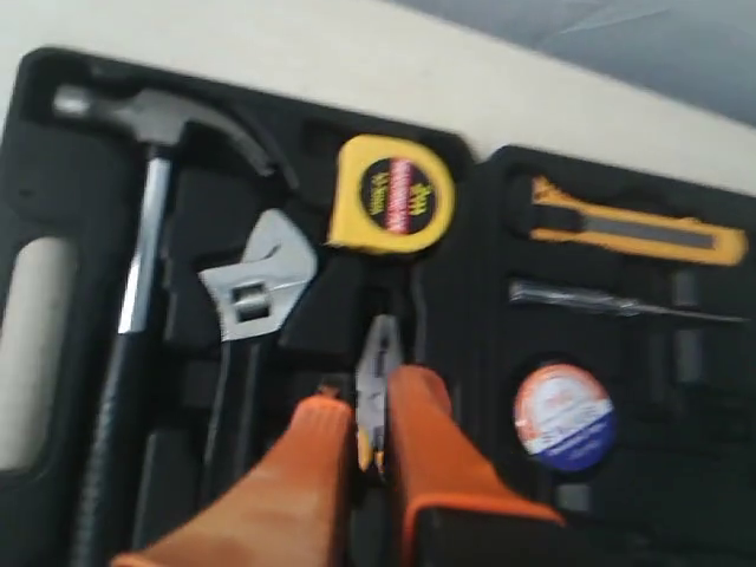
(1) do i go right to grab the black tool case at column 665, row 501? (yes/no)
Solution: Yes.
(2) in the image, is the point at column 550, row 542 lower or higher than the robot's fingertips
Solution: Lower.
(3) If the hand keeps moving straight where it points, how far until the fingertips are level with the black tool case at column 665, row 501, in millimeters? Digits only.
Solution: 126
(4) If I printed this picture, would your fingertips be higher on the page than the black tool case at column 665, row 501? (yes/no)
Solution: Yes.
